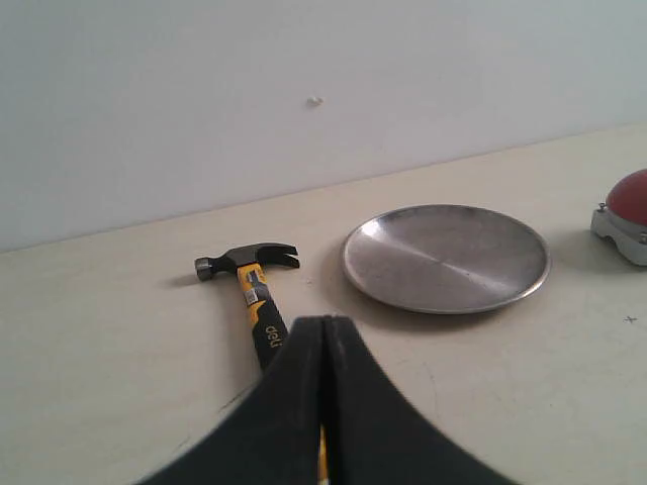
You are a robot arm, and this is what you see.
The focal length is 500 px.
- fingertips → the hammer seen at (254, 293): 35 centimetres
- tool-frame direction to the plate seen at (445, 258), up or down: down
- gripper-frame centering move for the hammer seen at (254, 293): left 6 centimetres, then down 15 centimetres
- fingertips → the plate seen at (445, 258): 41 centimetres
